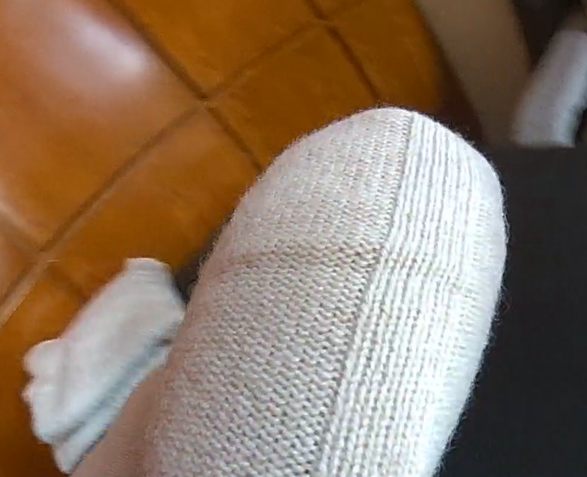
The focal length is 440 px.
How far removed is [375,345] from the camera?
0.091 m

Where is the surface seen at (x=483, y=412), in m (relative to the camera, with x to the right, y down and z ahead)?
(0.110, 0.093, 0.226)

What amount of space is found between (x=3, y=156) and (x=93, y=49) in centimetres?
23.8

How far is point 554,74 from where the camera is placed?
1.807 ft

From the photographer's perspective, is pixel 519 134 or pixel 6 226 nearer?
pixel 519 134

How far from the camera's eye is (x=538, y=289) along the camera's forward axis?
0.269m

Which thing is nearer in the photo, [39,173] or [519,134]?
[519,134]

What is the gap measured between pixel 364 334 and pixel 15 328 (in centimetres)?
68.3

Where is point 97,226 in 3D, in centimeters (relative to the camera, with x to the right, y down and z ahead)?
(-31.5, -3.2, 68.5)

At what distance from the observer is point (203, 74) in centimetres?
80.3

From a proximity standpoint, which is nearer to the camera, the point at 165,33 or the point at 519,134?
the point at 519,134

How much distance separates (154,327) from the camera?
1.532 ft

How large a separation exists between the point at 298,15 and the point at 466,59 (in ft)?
1.523

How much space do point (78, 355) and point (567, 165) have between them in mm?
559

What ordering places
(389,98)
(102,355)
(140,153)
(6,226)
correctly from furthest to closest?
(389,98), (140,153), (6,226), (102,355)

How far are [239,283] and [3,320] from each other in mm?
654

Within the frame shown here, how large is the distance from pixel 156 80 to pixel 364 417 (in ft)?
2.560

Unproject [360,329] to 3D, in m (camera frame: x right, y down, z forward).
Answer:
(0.014, 0.019, 0.092)

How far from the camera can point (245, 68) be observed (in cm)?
85.7

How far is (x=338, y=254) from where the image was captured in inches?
4.00

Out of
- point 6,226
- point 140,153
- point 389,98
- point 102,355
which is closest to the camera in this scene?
point 102,355

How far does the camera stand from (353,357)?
90 millimetres

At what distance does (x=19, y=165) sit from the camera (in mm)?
607
